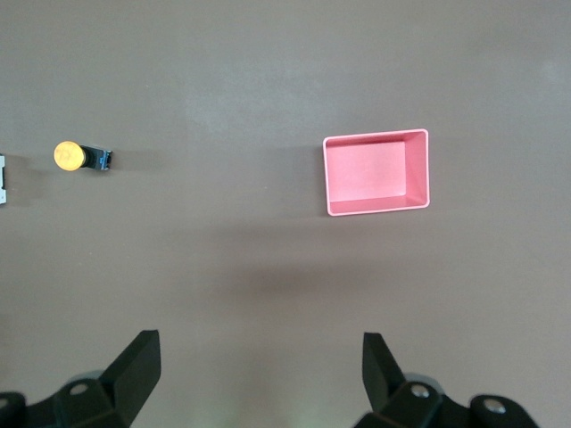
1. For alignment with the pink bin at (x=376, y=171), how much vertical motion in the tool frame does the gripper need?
8.4cm up in the wrist view.
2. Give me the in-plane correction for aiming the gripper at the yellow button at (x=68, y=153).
About 28.1cm left and 10.7cm up.
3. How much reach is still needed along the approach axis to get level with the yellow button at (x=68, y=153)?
Estimated 31.3cm.
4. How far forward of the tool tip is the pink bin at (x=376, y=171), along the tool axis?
About 39.3cm, forward only.
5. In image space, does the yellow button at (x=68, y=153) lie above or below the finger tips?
In the picture, the yellow button at (x=68, y=153) is above the finger tips.
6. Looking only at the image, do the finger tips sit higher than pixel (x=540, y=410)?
Yes.
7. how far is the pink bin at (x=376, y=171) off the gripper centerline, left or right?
15.4cm right, roughly.
